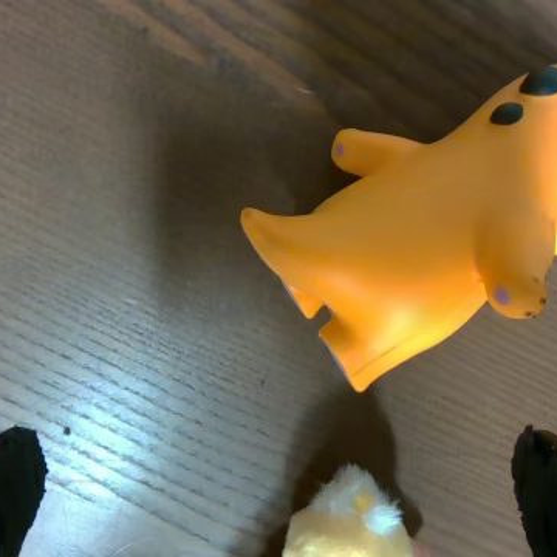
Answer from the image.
<question>Suppose a toss meant for the yellow duck plush at x=350, y=525 hit the orange toy at x=435, y=239 instead. Did it go wide to the left or right of the target, as seen by the camera?</question>
<answer>right</answer>
<question>Packing a shelf left to right in the order shown in the photo, does the yellow duck plush at x=350, y=525 go in after or before the orange toy at x=435, y=239?</question>
<answer>before</answer>
<question>Treated as a south-up map, would the yellow duck plush at x=350, y=525 lie to the north of the orange toy at x=435, y=239?</question>
<answer>yes</answer>
